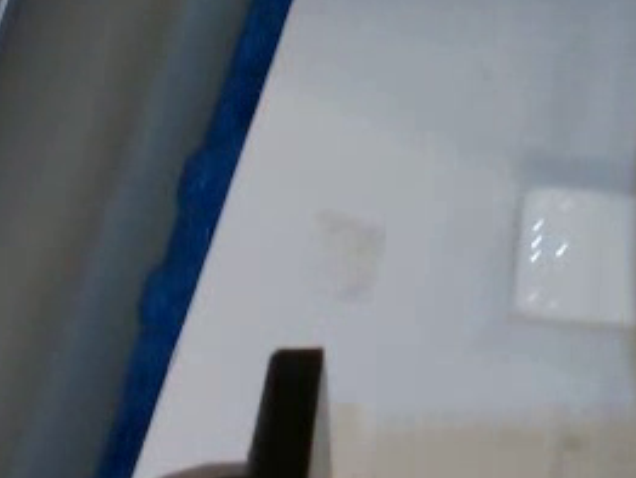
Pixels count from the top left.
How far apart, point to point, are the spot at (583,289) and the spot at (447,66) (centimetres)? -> 7.1 cm.
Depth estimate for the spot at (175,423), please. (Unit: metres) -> 0.391 m.
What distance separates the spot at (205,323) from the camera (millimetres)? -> 391 mm.
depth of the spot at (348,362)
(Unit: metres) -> 0.373 m.
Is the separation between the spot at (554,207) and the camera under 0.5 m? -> Yes.
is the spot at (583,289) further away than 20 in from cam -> No.
